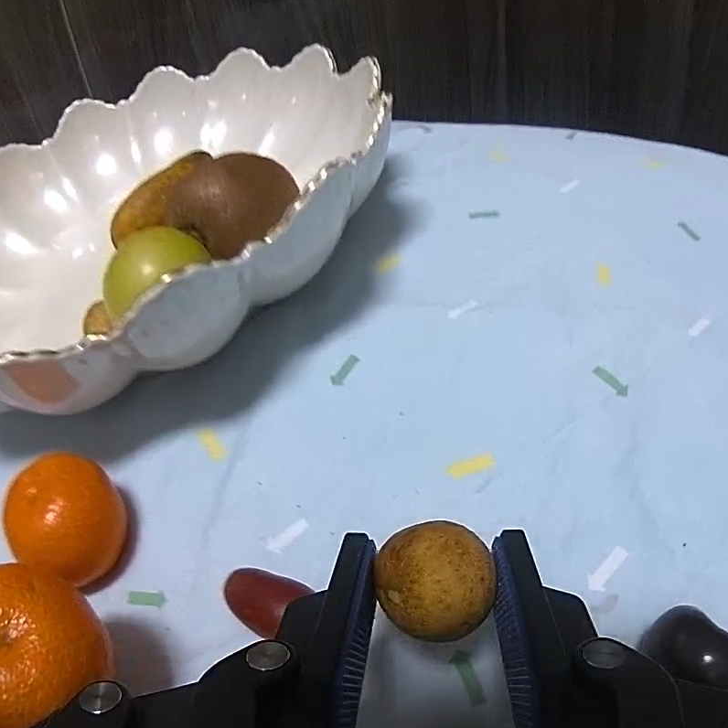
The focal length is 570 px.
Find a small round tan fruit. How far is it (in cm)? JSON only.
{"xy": [435, 569], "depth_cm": 10.6}
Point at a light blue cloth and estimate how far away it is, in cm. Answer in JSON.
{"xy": [502, 267], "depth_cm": 24.0}
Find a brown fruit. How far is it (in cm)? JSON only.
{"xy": [141, 209], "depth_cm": 22.5}
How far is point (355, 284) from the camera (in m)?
0.24
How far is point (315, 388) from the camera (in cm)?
20.5
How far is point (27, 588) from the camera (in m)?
0.10
